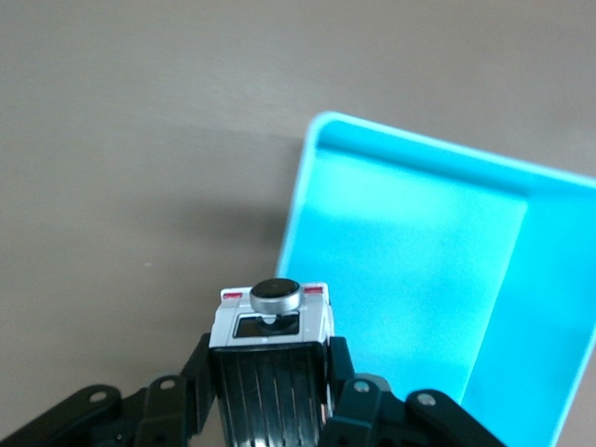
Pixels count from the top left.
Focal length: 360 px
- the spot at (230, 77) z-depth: 0.31 m
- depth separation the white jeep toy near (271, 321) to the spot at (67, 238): 0.17 m
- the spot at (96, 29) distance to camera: 0.29 m
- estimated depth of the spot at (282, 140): 0.32 m
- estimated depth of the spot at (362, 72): 0.32 m
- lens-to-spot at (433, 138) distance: 0.33 m
